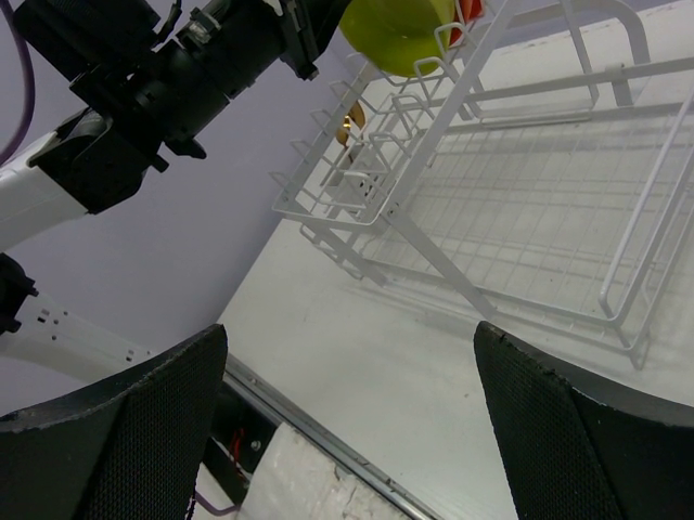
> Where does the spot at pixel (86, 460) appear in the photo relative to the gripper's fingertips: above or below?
The spot at pixel (86, 460) appears below the gripper's fingertips in the photo.
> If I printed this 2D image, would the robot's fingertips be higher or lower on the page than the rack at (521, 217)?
The robot's fingertips are lower in the 2D image.
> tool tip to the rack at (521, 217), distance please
Around 44.1 cm, I'd say.
